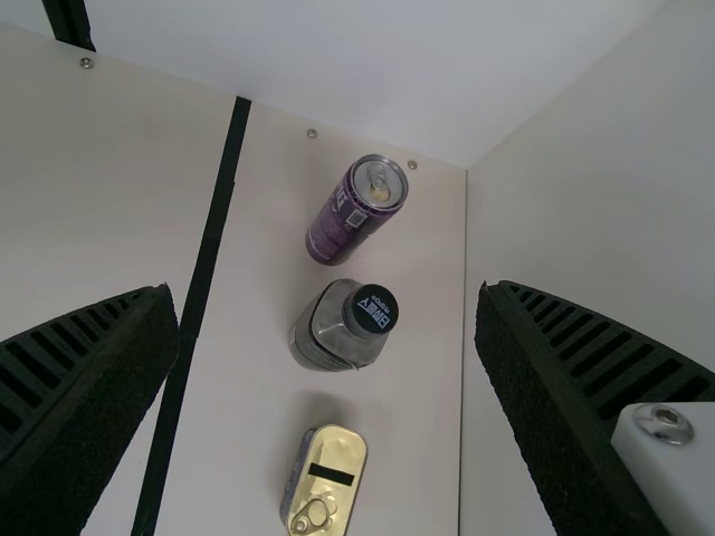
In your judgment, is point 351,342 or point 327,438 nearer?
point 351,342

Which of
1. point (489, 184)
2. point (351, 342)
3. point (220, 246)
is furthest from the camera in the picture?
point (489, 184)

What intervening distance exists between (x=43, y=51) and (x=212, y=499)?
48.8cm

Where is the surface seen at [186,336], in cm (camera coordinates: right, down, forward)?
(-16.7, 6.7, 42.5)

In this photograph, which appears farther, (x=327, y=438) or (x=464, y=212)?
(x=464, y=212)

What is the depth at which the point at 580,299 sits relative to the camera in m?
0.382

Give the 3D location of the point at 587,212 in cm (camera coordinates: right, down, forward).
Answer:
(20.7, -5.0, 39.5)

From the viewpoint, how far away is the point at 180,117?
492 mm

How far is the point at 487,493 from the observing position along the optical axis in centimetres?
44.0

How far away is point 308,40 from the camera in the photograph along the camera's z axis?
44.6cm

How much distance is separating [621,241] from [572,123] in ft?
0.493

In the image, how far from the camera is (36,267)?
0.398m

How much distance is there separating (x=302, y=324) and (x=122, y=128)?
29.2cm

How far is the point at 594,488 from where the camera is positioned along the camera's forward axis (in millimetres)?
61

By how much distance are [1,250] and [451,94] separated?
47.7cm

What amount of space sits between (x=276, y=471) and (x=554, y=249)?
34.3 cm

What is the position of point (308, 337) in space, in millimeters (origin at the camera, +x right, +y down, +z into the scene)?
(-41, 59, 368)

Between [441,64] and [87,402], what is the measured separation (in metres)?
0.471

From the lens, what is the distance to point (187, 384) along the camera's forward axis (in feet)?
1.355

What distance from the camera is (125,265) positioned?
0.425 meters

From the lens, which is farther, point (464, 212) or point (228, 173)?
point (464, 212)

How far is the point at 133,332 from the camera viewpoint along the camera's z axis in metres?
0.090

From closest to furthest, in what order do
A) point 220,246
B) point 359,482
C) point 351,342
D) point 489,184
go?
point 351,342 < point 359,482 < point 220,246 < point 489,184
